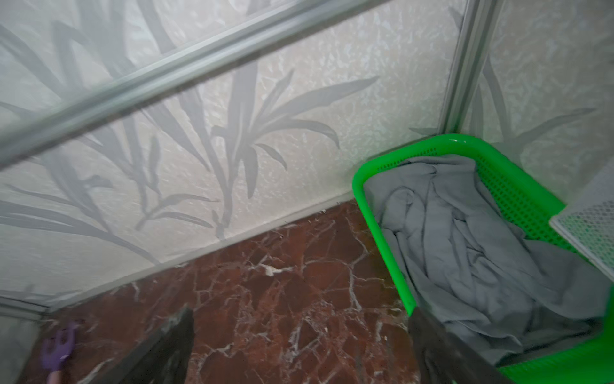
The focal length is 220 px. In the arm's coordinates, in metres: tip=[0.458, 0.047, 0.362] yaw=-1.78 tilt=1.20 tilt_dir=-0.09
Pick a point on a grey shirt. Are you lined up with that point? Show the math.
Grey shirt: pixel (465, 253)
Spot straight below the gripper: (360, 370)
Offset right in the image ≈ 0.216 m
Offset up in the image ≈ 0.150 m
Image right, in the arm's axes = (cos(yaw), sin(yaw)) = (cos(-1.78), sin(-1.78)) = (-0.208, -0.978)
Image up, in the arm's axes = (-sin(yaw), cos(yaw)) = (0.978, -0.208)
Move = offset right × image right + offset up × image up = 0.216 × (-0.208, -0.978) + 0.150 × (0.978, -0.208) = (0.102, -0.242) m
Goal = tip + move = (0.458, 0.047) + (0.102, -0.242) = (0.560, -0.195) m
Length of the move = √(0.102² + (-0.242)²) = 0.263 m
Lined up (within 0.02 m)? 0.263 ≥ 0.02, so no
